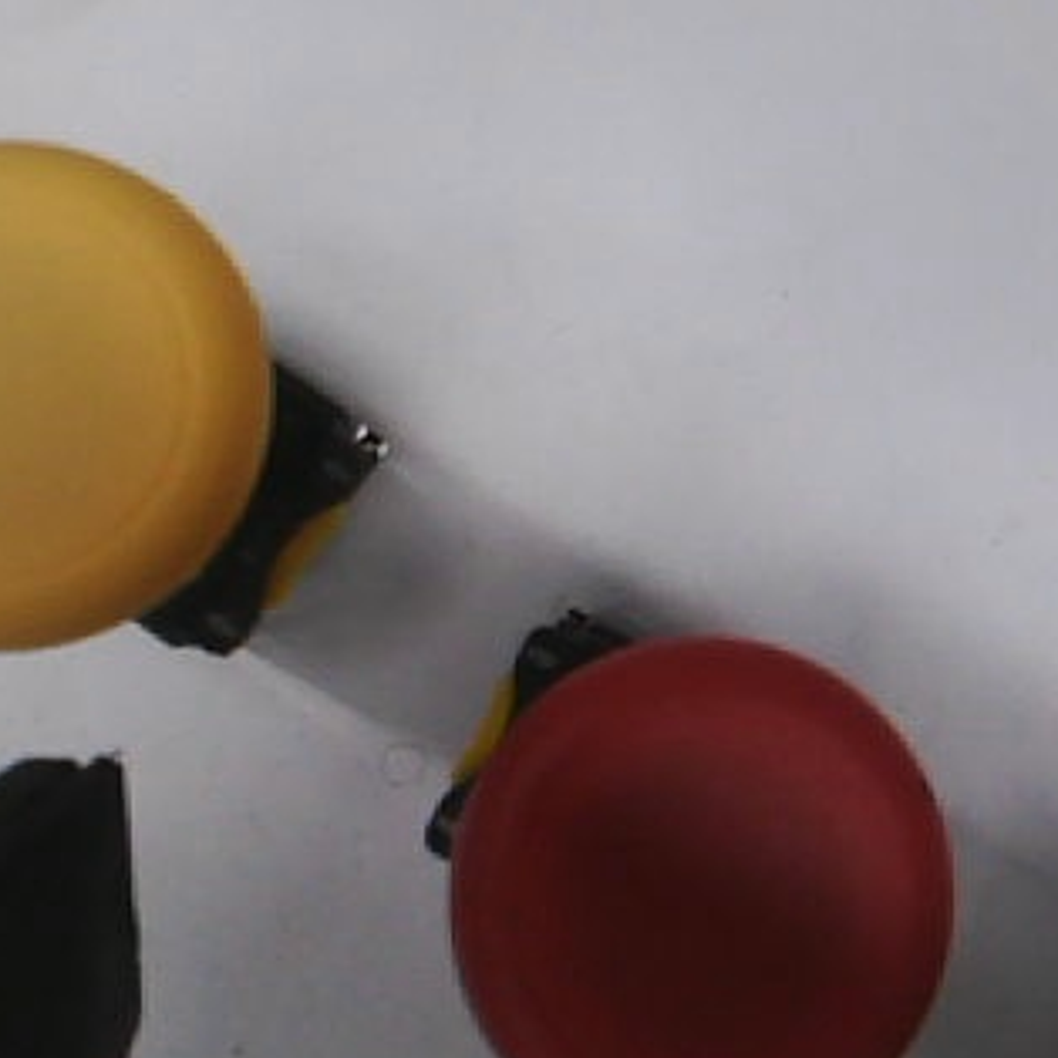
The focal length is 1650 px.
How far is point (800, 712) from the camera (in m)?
0.13
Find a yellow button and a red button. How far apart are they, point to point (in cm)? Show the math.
Yellow button: at (1, 368), depth ≈ 12.3 cm
Red button: at (699, 891), depth ≈ 12.4 cm
Gap across the image ≈ 6.5 cm
Depth gap = 12.4 - 12.3 = 0.1 cm
Distance = √(gap across the image² + depth gap²) = √(6.5² + 0.1²) = 6.5 cm
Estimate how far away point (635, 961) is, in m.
0.12
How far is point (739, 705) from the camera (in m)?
0.13
